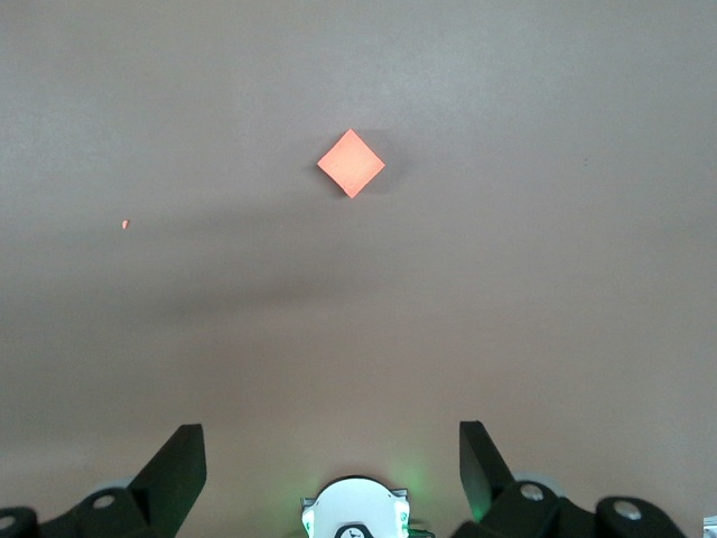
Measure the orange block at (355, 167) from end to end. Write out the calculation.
Physical size ≈ 6.0 cm
Edges: (334, 146), (369, 181)
Size in the image = √((369 - 334)² + (181 - 146)²) = 49 px
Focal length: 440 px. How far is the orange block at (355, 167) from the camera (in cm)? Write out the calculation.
Depth = focal length × physical size / size in the image = 440 × 6.0 / 49 = 53.9 cm
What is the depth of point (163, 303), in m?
0.644
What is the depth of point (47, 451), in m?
0.714
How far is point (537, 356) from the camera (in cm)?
68.6
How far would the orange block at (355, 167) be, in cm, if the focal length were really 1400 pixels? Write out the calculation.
Depth = focal length × physical size / size in the image = 1400 × 6.0 / 49 = 171.4 cm
